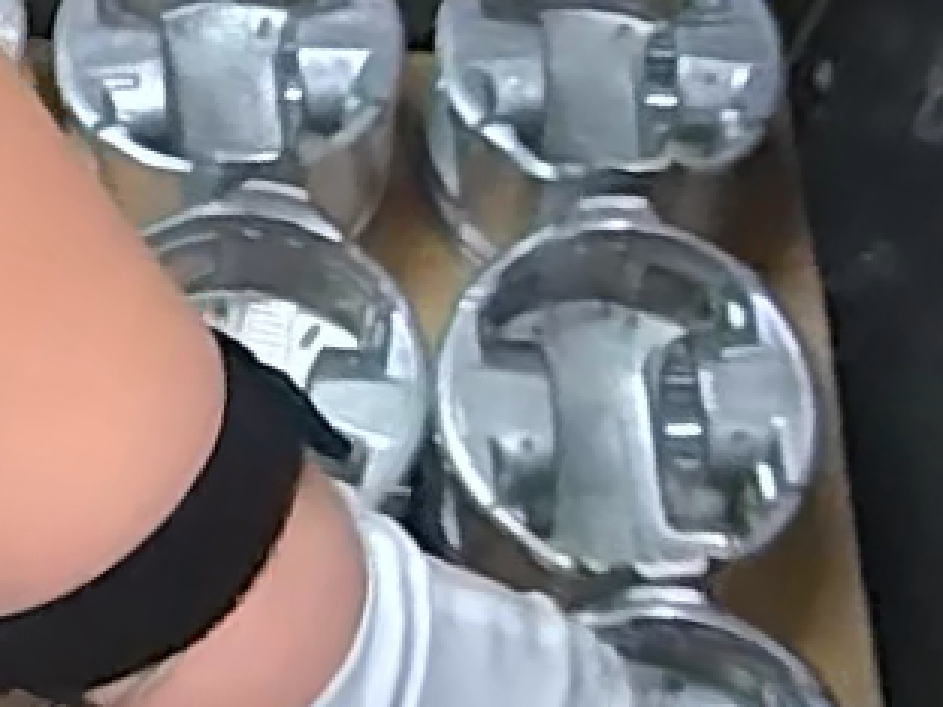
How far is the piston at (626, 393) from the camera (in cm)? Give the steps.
Edge pixels: (619, 197), (619, 586)
True size ≈ 10.7 cm
Size in the image = 586 − 197 = 389 px
Focal length ≈ 1710 px
Distance from the camera = focal length × true size / size in the image = 1710 × 10.7 / 389 = 47.0 cm
